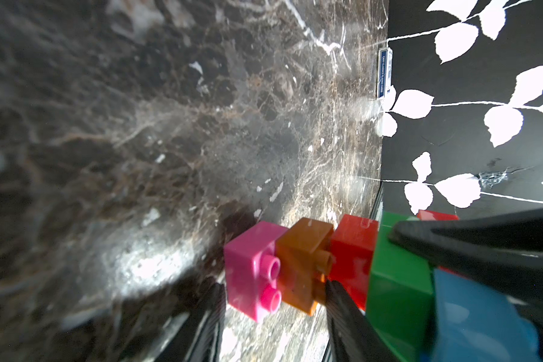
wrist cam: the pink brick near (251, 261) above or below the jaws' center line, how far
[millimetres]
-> 16 mm up
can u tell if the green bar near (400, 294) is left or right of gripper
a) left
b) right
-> b) right
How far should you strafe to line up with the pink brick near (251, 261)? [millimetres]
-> 8 mm left
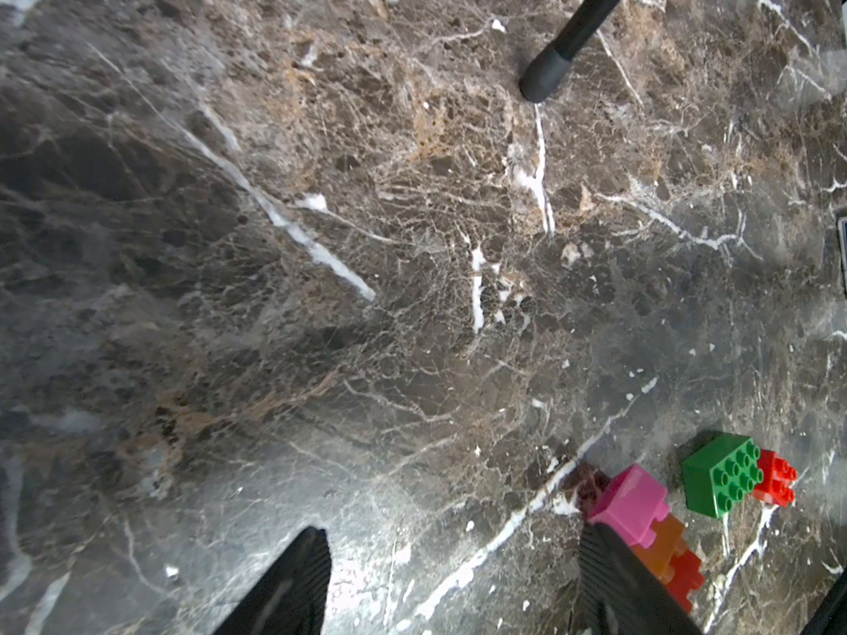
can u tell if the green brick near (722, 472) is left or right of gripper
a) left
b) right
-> b) right
